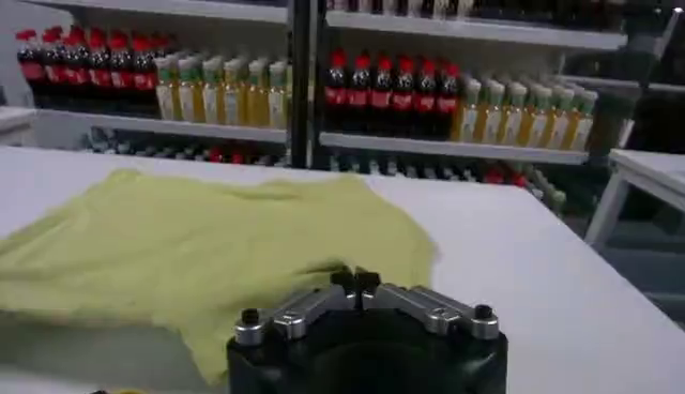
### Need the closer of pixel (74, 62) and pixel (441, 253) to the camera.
Pixel (441, 253).

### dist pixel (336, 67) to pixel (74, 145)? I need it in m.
~1.035 metres.

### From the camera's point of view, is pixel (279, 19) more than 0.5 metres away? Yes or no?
Yes.

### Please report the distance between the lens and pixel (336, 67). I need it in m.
~1.091 metres.

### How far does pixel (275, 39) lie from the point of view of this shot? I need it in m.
~1.342 metres.

